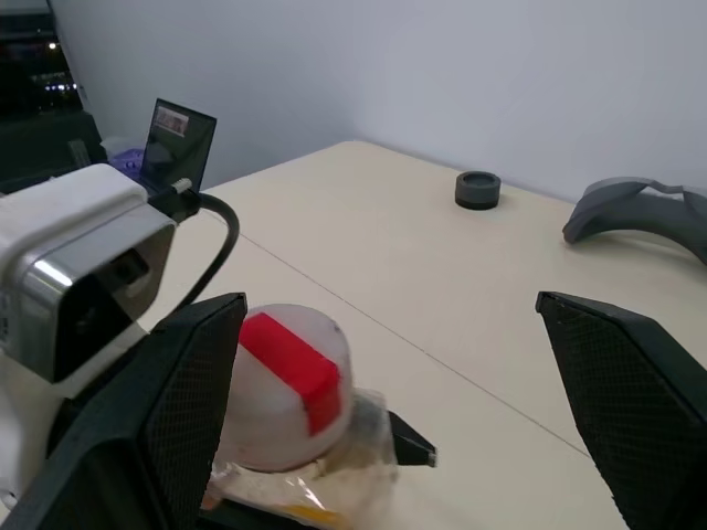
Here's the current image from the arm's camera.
From the camera's viewpoint, the farther of the spot at (x=440, y=377) and the spot at (x=644, y=407) is the spot at (x=440, y=377).
Seen from the camera, the spot at (x=268, y=413) lies at a depth of eleven centimetres.
From the spot at (x=660, y=491) to the spot at (x=268, y=413) it is eight centimetres.
The distance separating the spot at (x=644, y=407) and the spot at (x=440, y=377) is roughly thirty-one centimetres.
Along the camera's viewing axis, the spot at (x=660, y=491) is six centimetres out.
Relative to the camera, the spot at (x=636, y=464) sits at a depth of seven centimetres.
